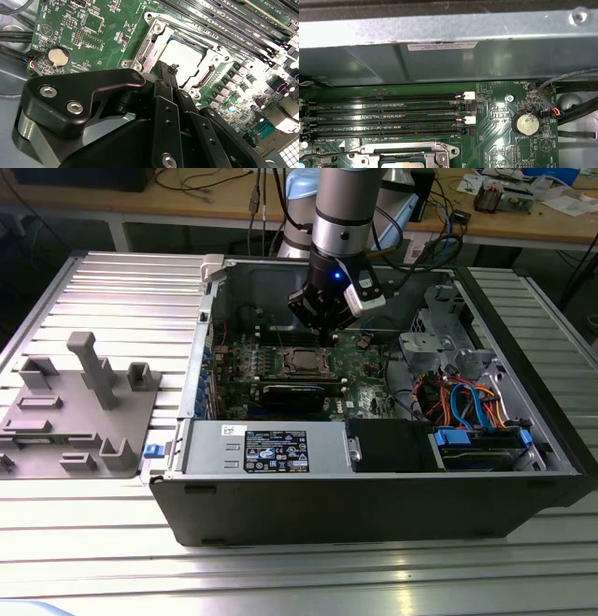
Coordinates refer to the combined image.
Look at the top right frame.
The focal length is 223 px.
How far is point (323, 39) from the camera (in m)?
0.057
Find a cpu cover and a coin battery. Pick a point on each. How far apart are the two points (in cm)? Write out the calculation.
Cpu cover: at (402, 154), depth ≈ 20.1 cm
Coin battery: at (526, 122), depth ≈ 19.7 cm
Gap in the image plane ≈ 11.5 cm
Depth gap = 20.1 - 19.7 = 0.4 cm
Straight-line distance = √(gap in the image plane² + depth gap²) = √(11.5² + 0.4²) = 11.5 cm
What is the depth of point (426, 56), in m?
0.114
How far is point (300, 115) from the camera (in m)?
0.192
